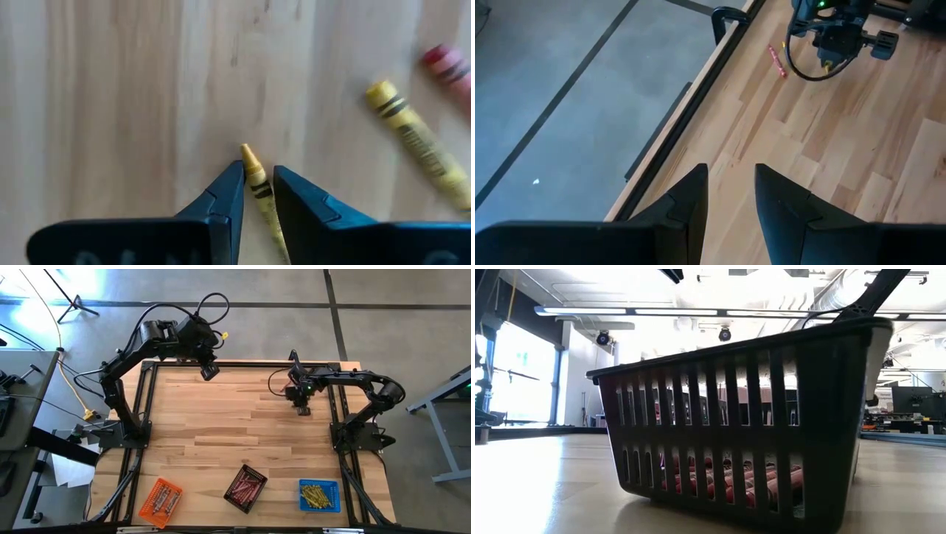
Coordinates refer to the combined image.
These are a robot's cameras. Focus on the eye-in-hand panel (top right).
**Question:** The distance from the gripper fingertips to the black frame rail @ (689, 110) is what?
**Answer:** 16.8 in.

